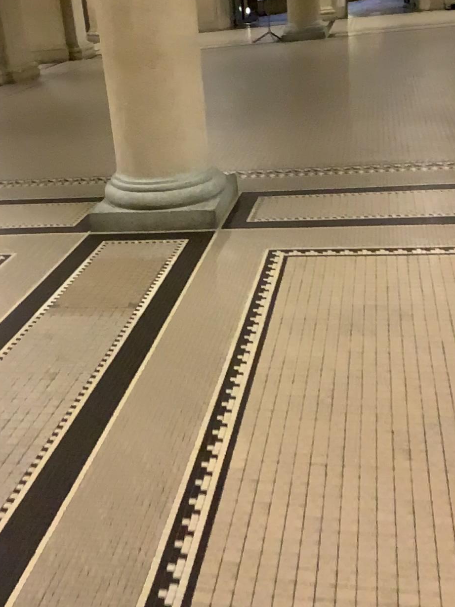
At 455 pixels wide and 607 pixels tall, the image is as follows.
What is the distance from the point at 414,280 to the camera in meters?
3.32

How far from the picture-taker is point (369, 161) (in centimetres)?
498

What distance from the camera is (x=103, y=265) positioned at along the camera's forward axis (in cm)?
375

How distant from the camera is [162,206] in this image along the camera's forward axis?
428 centimetres

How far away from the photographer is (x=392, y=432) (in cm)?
232

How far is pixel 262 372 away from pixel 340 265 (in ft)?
3.27

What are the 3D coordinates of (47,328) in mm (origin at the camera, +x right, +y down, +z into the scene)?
(-728, 102, 3169)

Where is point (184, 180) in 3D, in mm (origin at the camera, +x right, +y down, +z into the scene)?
(-236, -680, 4313)

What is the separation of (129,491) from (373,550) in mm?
666

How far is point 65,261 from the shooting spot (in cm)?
382

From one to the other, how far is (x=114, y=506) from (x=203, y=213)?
2391 mm

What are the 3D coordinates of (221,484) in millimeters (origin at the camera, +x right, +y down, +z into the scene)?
(-17, 485, 2164)

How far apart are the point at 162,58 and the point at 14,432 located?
87.8 inches

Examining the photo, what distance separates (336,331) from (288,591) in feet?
4.22

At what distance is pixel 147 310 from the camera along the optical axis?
128 inches

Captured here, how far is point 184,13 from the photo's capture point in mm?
3925

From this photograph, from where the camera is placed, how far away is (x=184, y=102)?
4.11 m
